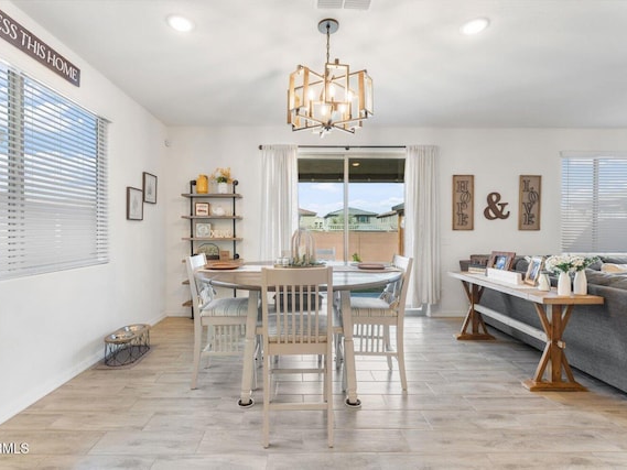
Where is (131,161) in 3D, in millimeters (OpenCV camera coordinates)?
(-1960, -795, 3507)

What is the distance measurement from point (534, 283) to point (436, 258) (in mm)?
1715

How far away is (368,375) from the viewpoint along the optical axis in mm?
2694

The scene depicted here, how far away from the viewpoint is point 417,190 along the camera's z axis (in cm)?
453

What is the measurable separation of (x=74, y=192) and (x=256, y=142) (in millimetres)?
2385

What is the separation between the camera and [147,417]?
6.66 ft

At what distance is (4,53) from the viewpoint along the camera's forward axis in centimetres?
195

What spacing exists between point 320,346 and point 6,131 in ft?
7.68

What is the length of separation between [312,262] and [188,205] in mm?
2761

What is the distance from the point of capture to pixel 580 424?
2.07 meters

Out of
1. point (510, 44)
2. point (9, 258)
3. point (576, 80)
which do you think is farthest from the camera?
point (576, 80)

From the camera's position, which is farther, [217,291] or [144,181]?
[217,291]

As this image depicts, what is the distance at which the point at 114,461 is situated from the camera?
164cm

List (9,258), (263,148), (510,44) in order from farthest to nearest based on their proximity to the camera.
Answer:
1. (263,148)
2. (510,44)
3. (9,258)

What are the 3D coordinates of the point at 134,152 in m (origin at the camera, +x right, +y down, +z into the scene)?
(-1.96, -0.91, 3.58)

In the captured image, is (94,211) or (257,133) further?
(257,133)

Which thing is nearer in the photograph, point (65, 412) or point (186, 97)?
point (65, 412)

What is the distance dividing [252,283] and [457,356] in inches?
86.6

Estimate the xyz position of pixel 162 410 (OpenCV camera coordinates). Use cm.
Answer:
(-98, 114, 212)

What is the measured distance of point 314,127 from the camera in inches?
97.4

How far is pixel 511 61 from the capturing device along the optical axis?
9.32 ft

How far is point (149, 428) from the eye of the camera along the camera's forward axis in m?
1.92

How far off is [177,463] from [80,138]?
8.47ft
